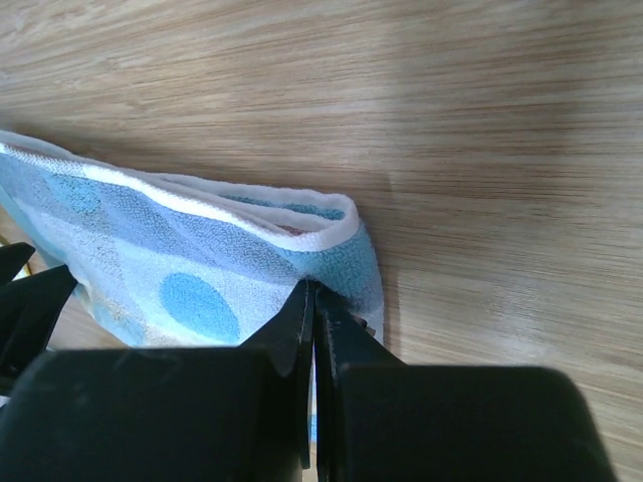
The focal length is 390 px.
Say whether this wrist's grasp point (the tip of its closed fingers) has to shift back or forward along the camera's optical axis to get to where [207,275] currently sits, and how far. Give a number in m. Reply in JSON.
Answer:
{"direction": "forward", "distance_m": 0.029}

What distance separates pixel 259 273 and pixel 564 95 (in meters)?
0.115

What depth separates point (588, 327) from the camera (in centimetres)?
10.8

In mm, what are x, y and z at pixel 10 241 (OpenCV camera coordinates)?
(-273, 1, 340)

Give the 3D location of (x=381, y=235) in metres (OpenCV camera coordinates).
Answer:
(0.019, -0.002, 0.127)

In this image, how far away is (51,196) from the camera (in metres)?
0.200

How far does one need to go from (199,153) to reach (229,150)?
0.016 meters

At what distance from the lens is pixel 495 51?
0.083m

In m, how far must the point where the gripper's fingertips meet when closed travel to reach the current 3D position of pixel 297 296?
0.028

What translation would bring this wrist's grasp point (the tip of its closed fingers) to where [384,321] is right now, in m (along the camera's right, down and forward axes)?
(0.026, 0.013, 0.001)

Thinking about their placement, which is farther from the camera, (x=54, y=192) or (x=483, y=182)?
(x=54, y=192)

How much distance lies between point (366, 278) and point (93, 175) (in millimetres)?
129

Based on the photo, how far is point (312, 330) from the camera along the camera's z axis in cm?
9.8

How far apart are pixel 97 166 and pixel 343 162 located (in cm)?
11.5

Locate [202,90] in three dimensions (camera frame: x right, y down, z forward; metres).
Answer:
(-0.040, -0.050, 0.130)

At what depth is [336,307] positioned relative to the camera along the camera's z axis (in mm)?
112

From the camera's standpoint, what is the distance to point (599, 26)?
0.072 meters

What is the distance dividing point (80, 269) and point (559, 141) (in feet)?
0.863

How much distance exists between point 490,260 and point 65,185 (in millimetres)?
189

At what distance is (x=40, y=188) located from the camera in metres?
0.200

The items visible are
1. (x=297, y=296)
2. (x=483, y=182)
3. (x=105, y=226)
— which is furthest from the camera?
(x=105, y=226)

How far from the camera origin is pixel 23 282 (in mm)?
244

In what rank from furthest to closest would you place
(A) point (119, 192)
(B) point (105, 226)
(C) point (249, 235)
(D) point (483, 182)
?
1. (B) point (105, 226)
2. (A) point (119, 192)
3. (C) point (249, 235)
4. (D) point (483, 182)

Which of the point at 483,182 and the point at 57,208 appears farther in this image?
the point at 57,208

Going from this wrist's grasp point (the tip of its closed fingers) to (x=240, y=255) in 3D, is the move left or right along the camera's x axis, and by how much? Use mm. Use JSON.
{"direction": "left", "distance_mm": 29}

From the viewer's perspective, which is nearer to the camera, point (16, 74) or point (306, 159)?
point (306, 159)

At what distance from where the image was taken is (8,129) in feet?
0.719
